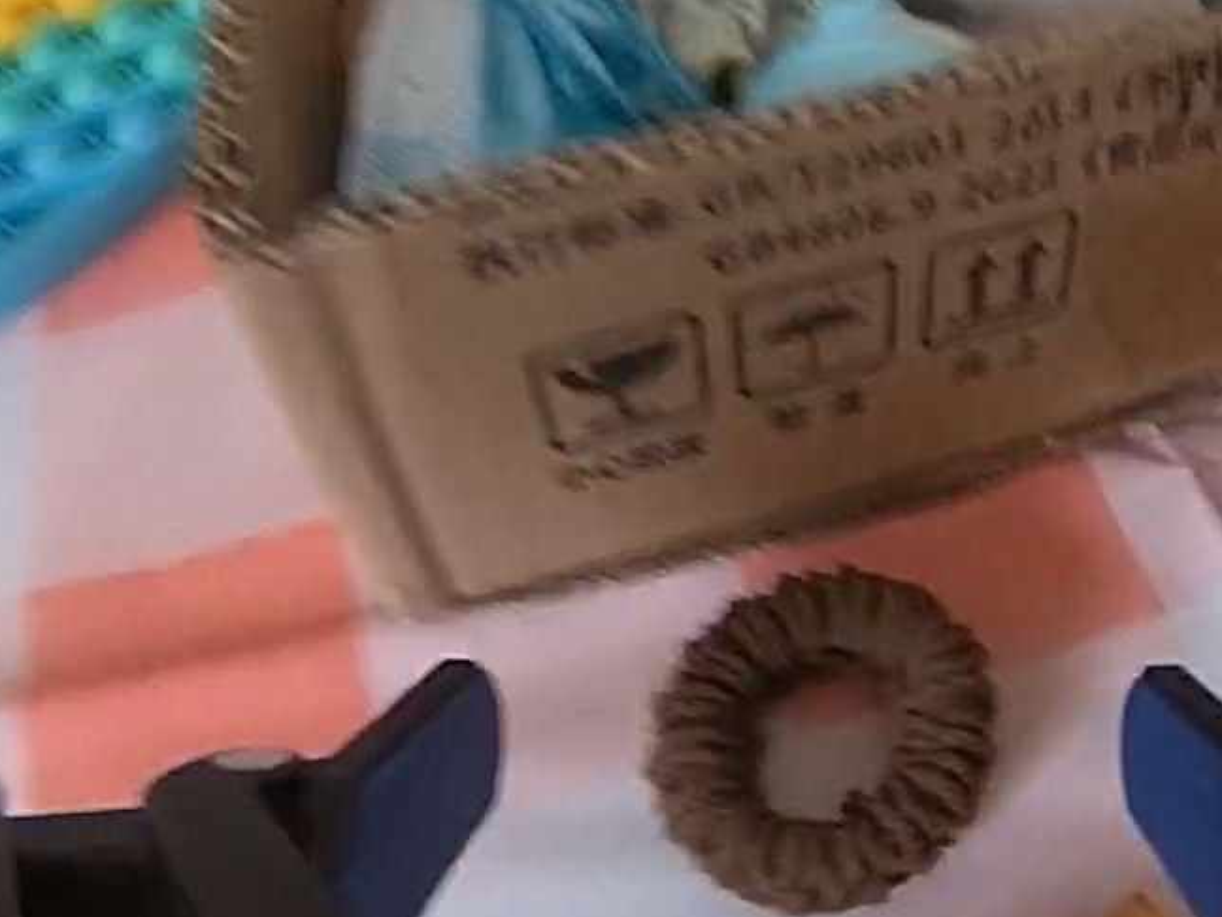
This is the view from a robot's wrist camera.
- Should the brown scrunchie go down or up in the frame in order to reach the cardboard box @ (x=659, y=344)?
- Up
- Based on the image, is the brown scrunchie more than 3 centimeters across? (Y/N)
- Y
